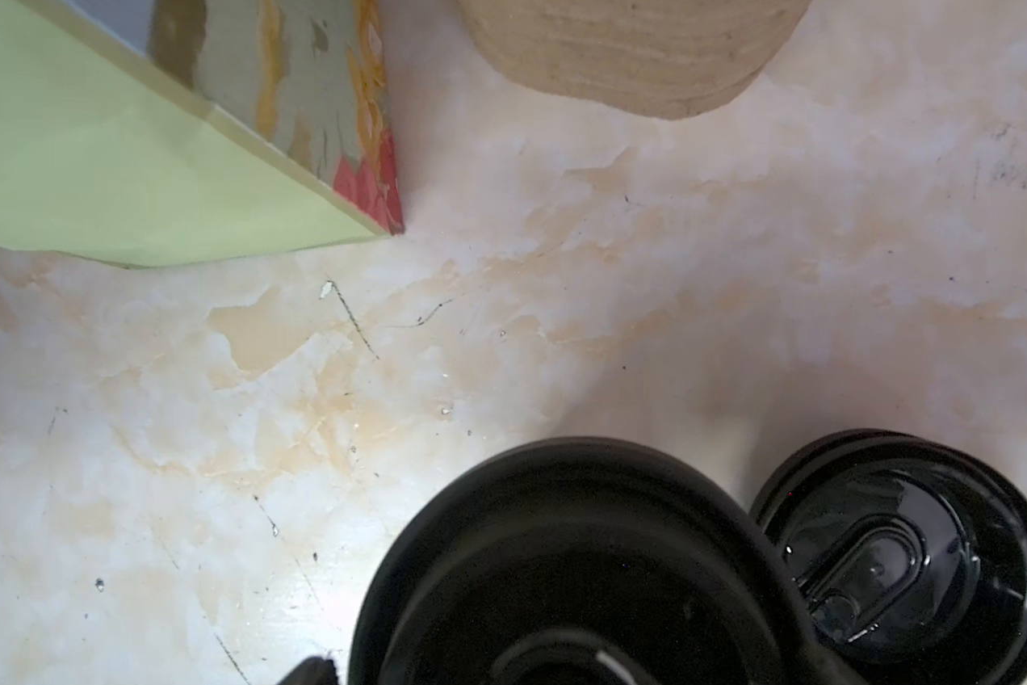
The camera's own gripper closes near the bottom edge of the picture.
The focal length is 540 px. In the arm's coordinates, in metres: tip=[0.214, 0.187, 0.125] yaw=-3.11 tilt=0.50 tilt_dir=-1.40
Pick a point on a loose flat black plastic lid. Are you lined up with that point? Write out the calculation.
Loose flat black plastic lid: pixel (919, 579)
Going straight down, the gripper lands at: (557, 678)
Error right in the image ≈ 0.121 m
Error up in the image ≈ -0.018 m (as if seen from straight overhead; perspective puts the point's pixel above the landing spot)
Image right, in the arm's axes = (cos(yaw), sin(yaw)) = (cos(-3.11), sin(-3.11)) = (-1.000, -0.032)
Image up, in the arm's axes = (-sin(yaw), cos(yaw)) = (0.032, -1.000)
Move = error right × image right + error up × image up = 0.121 × (-1.000, -0.032) + (-0.018) × (0.032, -1.000) = (-0.122, 0.014) m
Goal = tip + move = (0.214, 0.187) + (-0.122, 0.014) = (0.092, 0.201) m
Distance to move = √((-0.122)² + 0.014²) = 0.123 m
Lined up (within 0.02 m)? 0.123 ≥ 0.02, so no
